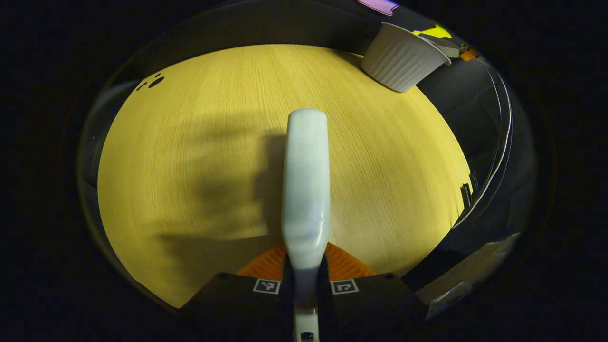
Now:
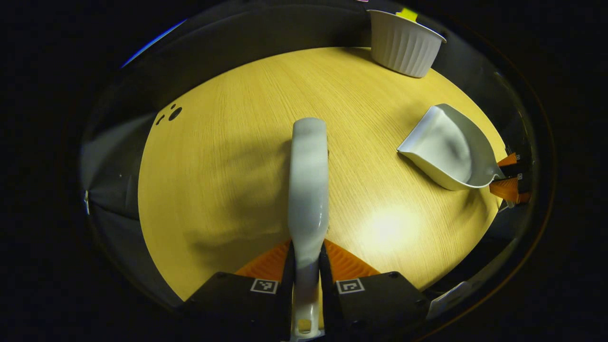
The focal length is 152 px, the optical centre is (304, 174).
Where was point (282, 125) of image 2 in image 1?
[250, 108]
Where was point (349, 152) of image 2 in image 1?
hidden
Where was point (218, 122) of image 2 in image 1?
[190, 95]
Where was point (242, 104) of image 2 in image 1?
[218, 82]
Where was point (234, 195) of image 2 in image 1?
[186, 170]
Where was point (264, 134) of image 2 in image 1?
[230, 113]
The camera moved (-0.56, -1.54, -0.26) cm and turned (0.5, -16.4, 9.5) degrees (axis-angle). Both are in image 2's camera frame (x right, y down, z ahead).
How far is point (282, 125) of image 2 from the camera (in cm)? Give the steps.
Match in image 1: (250, 108)
Lens distortion: too large to triangulate
Estimated depth ≈ 21.0 cm
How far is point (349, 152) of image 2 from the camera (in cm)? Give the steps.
Match in image 1: hidden, so can't triangulate
Estimated depth ≈ 19.1 cm
